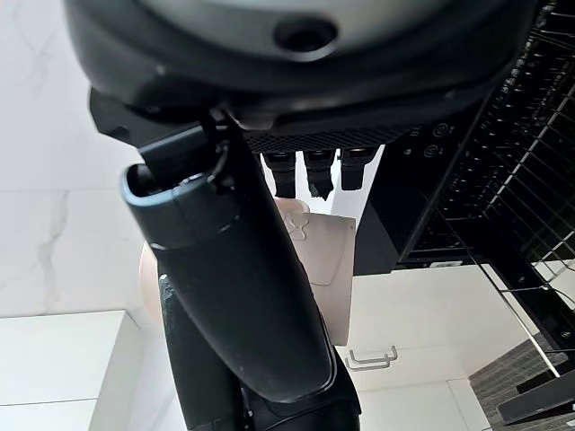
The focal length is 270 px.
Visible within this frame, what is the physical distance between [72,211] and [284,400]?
103.7 cm

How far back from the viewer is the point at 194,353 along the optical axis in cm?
10.8

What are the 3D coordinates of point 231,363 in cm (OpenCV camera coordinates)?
(-1.6, 4.0, 7.8)

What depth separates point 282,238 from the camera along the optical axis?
0.231 ft

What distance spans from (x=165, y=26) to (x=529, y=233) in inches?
23.80

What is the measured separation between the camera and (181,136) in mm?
53

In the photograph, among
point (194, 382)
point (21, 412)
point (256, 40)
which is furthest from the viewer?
point (21, 412)

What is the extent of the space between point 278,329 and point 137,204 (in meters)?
0.047

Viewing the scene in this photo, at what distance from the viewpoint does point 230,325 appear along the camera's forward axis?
0.068 metres

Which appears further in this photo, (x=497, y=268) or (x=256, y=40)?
(x=497, y=268)

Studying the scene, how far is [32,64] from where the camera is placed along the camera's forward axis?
60.0 centimetres

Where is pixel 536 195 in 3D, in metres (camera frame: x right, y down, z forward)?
(0.404, -0.046, 0.431)

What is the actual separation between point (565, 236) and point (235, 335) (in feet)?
1.967

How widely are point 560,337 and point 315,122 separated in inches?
19.66

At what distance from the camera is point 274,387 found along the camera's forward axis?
0.087 meters

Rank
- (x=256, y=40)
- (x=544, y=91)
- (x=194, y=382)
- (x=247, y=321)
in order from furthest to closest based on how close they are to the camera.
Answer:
(x=544, y=91), (x=194, y=382), (x=247, y=321), (x=256, y=40)

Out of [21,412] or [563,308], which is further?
[21,412]

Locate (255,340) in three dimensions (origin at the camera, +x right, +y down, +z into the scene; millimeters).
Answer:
(-9, 32, 72)

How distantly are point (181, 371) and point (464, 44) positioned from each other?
0.426 ft

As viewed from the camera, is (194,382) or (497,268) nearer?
(194,382)

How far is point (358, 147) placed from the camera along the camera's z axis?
0.257ft

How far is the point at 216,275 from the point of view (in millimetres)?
61

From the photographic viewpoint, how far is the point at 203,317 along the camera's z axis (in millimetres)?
67
